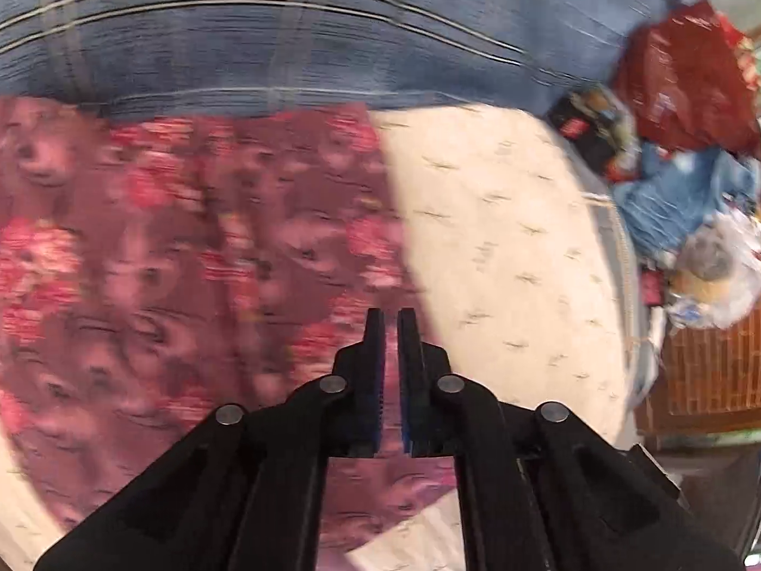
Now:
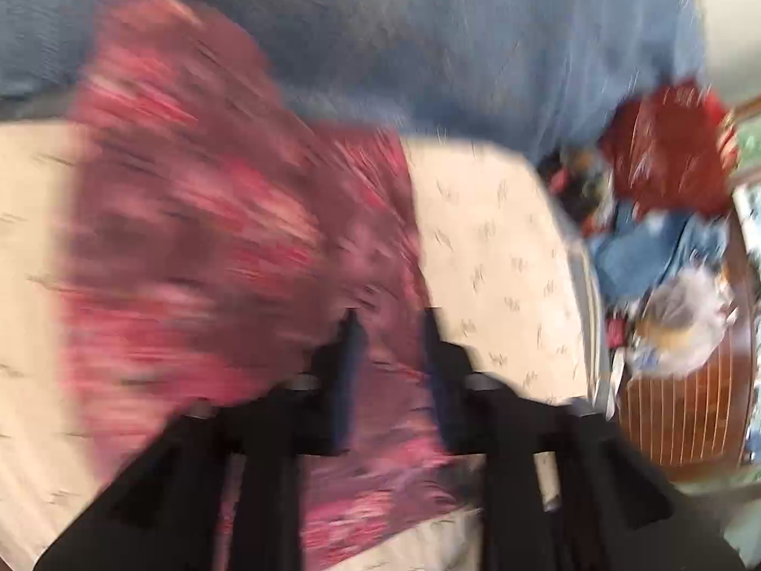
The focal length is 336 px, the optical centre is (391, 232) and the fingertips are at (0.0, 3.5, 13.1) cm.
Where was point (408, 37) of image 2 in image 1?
[358, 1]
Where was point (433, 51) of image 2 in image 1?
[393, 11]
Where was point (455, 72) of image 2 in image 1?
[426, 29]
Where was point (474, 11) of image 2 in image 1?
out of view
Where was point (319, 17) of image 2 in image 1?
[246, 8]
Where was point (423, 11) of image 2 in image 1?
out of view
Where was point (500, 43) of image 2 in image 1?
out of view
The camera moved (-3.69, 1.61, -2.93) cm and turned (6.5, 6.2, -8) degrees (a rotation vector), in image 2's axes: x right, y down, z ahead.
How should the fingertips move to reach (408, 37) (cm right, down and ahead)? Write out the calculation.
Same point in image 1: (358, 1)
Lens distortion: large, but it mostly cancels out here
Without the rotation = (358, 1) rotated by (-6.5, -6.2, 8) degrees = (353, 46)
Shift in x = 353 - 408 = -55 px
Pixels from centre = 353 - 391 = -38 px
Depth = (focal length * move right - pixels from centre * move ahead) / shift = (336 * (-3.69) - (-38) * (-2.93)) / (-55) = (-1239.84 - 111.34) / (-55) = -1351.18 / (-55) = 24.6 cm
Right of the camera: about 1.4 cm
Down from the camera: about -16.3 cm
Offset = (right, down, depth) - fingertips = (1.4, -16.3, 24.6) - (0.0, 3.5, 13.1) = (1.4, -19.8, 11.5) cm
Between the fingers? no
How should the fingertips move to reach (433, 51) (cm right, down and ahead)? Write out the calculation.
Same point in image 1: (393, 11)
Lens distortion: large, but it mostly cancels out here
Without the rotation = (393, 11) rotated by (-6.5, -6.2, 8) degrees = (384, 62)
Shift in x = 384 - 433 = -49 px
Pixels from centre = 384 - 391 = -7 px
Depth = (focal length * move right - pixels from centre * move ahead) / shift = (336 * (-3.69) - (-7) * (-2.93)) / (-49) = (-1239.84 - 20.51) / (-49) = -1260.35 / (-49) = 25.7 cm
Right of the camera: about 3.6 cm
Down from the camera: about -15.5 cm
Offset = (right, down, depth) - fingertips = (3.6, -15.5, 25.7) - (0.0, 3.5, 13.1) = (3.6, -19.0, 12.6) cm
Between the fingers? no
